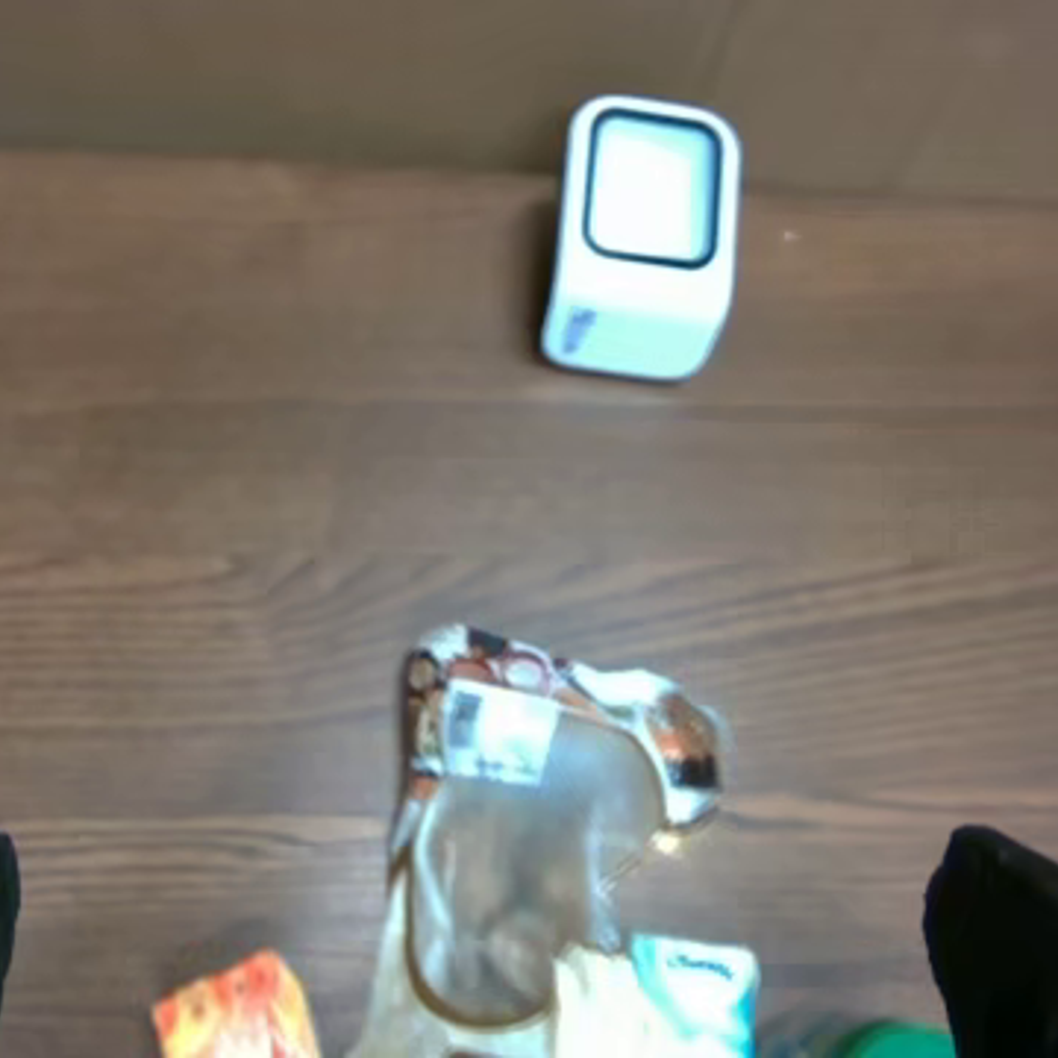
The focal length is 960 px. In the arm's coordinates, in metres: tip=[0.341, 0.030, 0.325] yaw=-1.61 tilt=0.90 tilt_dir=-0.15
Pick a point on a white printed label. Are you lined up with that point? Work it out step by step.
White printed label: at (498, 721)
Where the gripper would land if it went straight down: (347, 951)
Offset right in the image ≈ 0.055 m
Offset up in the image ≈ 0.085 m
Image right, in the arm's axes = (cos(yaw), sin(yaw)) = (cos(-1.61), sin(-1.61)) = (-0.039, -0.999)
Image up, in the arm's axes = (-sin(yaw), cos(yaw)) = (0.999, -0.039)
Move = offset right * image right + offset up * image up = 0.055 * (-0.039, -0.999) + 0.085 * (0.999, -0.039) = (0.083, -0.058) m
New position = tip + move = (0.341, 0.030) + (0.083, -0.058) = (0.424, -0.028) m
Distance to move = sqrt(0.083^2 + (-0.058)^2) = 0.101 m
Lined up (within 0.02 m)? 0.101 >= 0.02, so no
